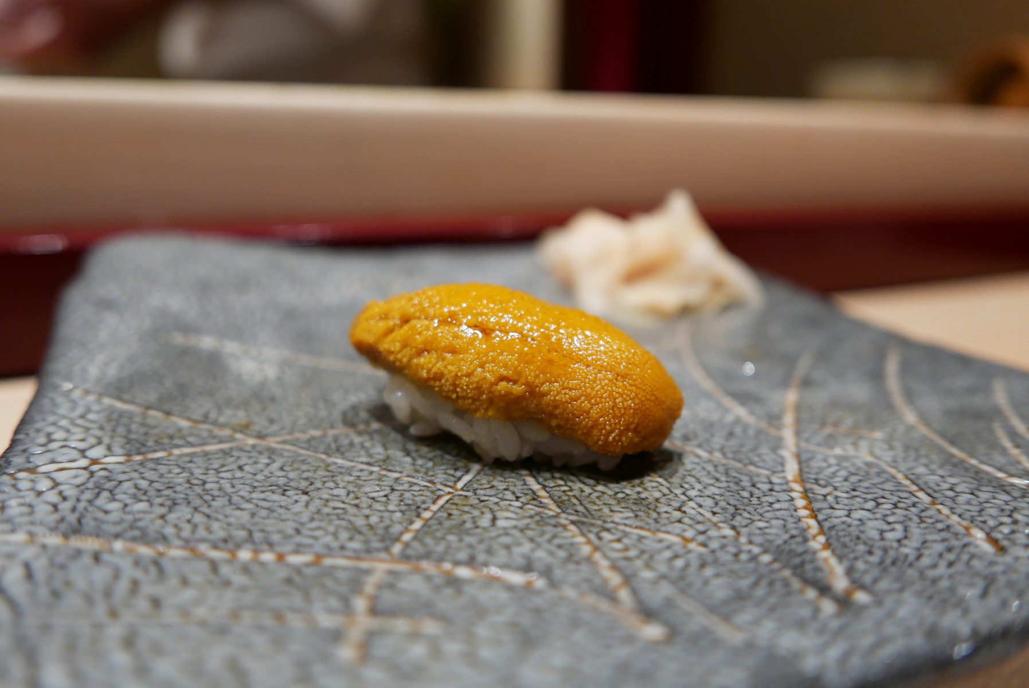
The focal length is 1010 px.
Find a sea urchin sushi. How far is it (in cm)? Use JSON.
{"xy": [516, 374], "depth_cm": 17.6}
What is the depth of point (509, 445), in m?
0.177
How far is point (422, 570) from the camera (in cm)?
14.4
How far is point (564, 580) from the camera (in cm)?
14.4
